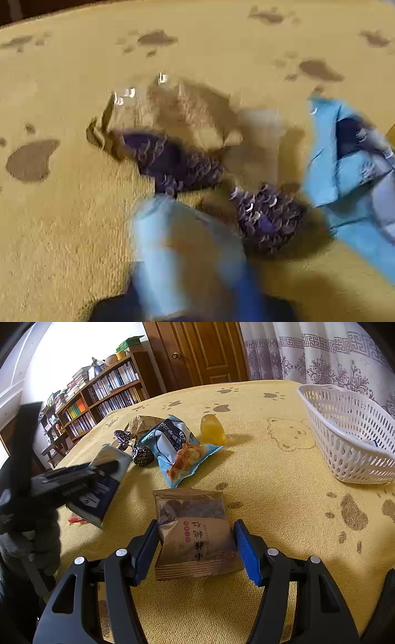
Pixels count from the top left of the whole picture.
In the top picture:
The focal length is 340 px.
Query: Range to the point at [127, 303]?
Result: around 9.0 cm
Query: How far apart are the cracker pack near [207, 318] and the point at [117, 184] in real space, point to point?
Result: around 12.7 cm
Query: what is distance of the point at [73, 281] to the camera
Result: around 15.1 cm
